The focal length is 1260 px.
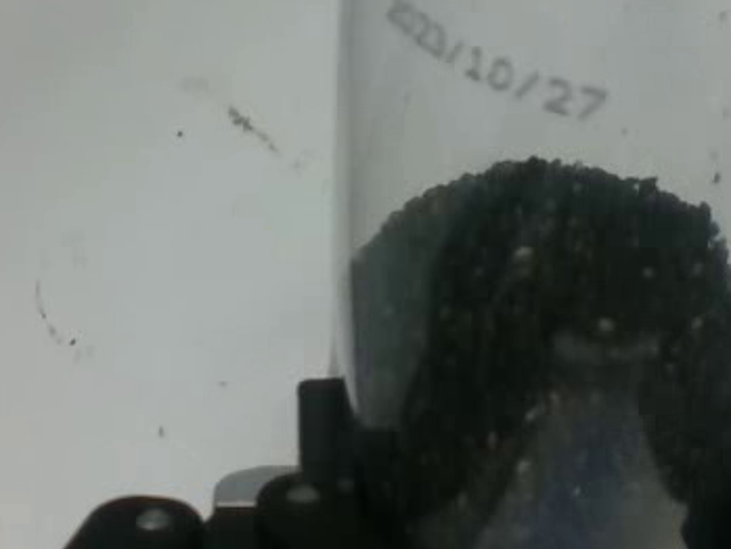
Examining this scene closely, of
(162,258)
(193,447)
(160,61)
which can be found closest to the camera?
(193,447)

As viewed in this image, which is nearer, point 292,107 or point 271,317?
point 271,317

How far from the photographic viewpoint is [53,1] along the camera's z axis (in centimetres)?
63.6

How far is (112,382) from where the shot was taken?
0.493m

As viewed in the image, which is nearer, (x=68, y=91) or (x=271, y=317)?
(x=271, y=317)

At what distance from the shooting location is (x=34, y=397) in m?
0.510

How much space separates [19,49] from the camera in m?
0.631

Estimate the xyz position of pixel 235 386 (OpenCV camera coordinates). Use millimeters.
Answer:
(-47, 41, 462)

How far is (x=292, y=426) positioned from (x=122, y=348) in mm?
94

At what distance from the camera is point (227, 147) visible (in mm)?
523

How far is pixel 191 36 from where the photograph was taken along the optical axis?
0.568m

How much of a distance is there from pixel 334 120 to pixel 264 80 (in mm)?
52

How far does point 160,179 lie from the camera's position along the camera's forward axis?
0.534 m

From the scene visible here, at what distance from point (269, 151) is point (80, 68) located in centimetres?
14.1

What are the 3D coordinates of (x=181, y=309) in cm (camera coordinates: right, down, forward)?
(-7.2, 1.4, 49.3)

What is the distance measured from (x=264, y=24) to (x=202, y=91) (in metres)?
0.040

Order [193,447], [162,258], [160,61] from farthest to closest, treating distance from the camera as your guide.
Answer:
1. [160,61]
2. [162,258]
3. [193,447]

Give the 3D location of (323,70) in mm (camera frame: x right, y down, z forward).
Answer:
(-17, -84, 516)

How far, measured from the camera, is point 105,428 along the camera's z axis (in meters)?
0.484

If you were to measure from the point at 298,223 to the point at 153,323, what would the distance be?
71mm

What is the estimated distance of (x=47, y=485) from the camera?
1.589 ft

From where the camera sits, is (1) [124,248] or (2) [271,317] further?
(1) [124,248]

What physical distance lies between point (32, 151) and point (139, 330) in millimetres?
136
